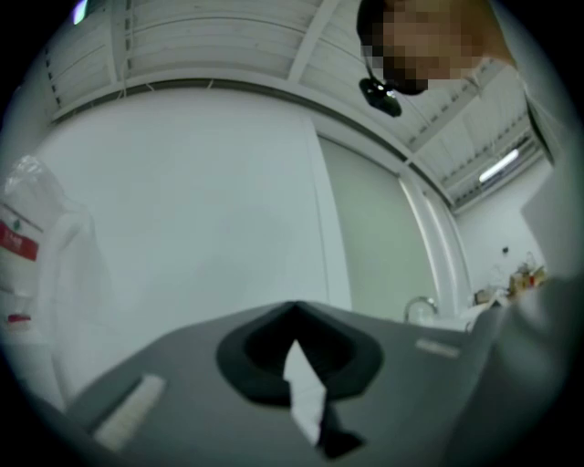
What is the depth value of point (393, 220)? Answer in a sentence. In camera coordinates, point (393, 220) has a depth of 1066 mm.
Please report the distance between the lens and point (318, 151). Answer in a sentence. The distance between the lens and point (318, 151) is 731 mm.
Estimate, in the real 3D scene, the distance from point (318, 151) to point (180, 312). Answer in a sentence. Measured in 3D, the distance from point (318, 151) to point (180, 312) is 931 mm.
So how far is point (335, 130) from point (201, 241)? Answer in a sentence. As the crow flies, point (335, 130) to point (201, 241) is 1477 mm.
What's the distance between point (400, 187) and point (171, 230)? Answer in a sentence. The distance from point (400, 187) to point (171, 230) is 2216 mm.
